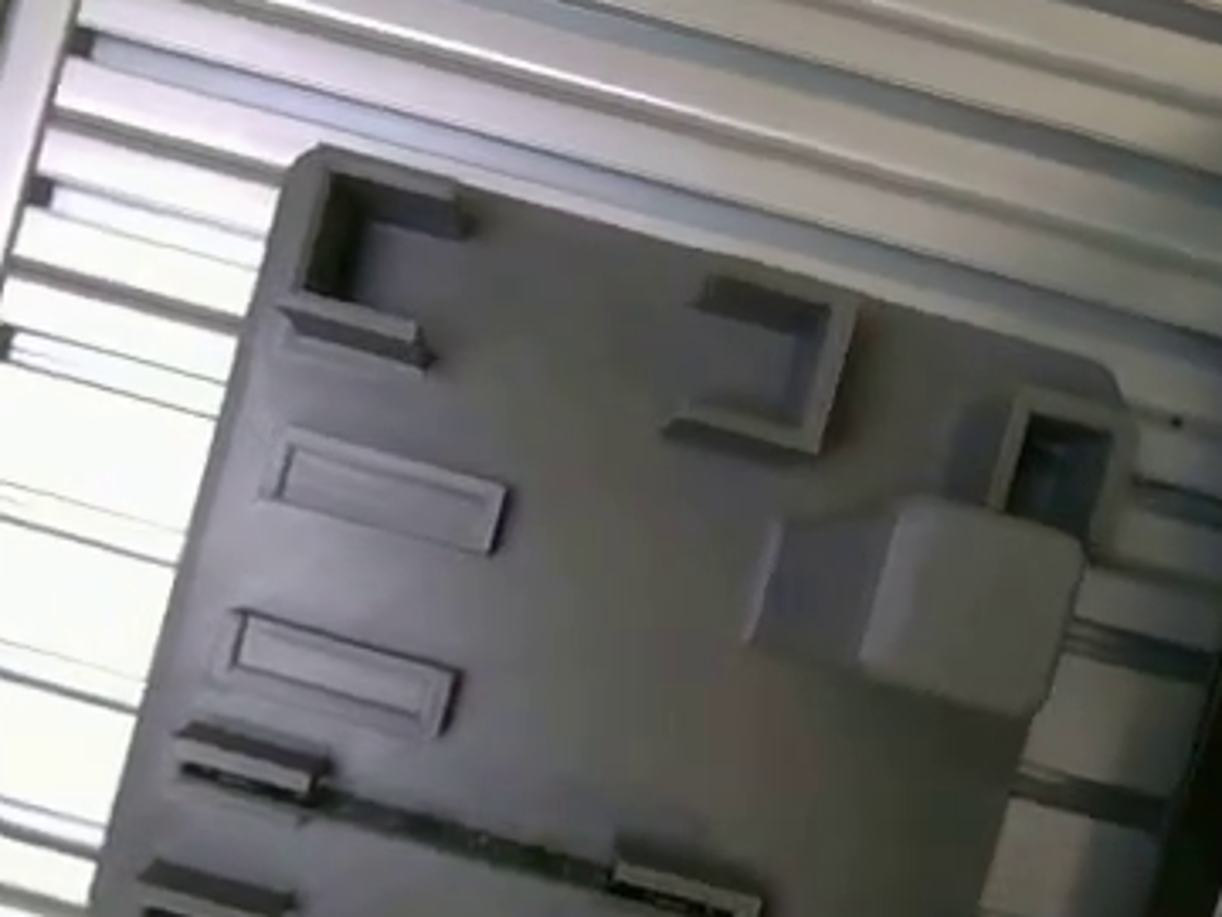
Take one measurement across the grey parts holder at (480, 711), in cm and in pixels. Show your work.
Actual span ≈ 21.6 cm
Opposite edges: (190, 536), (1016, 761)
Span in pixels = sqrt((1016 - 190)^2 + (761 - 536)^2) = 856 px
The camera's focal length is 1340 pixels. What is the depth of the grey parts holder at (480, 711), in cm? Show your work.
Distance = focal length * actual span / span in pixels = 1340 * 21.6 / 856 = 33.8 cm
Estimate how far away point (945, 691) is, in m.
0.198
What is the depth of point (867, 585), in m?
0.209
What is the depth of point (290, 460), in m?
0.329
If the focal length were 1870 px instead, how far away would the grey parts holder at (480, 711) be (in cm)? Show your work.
Distance = focal length * actual span / span in pixels = 1870 * 21.6 / 856 = 47.2 cm
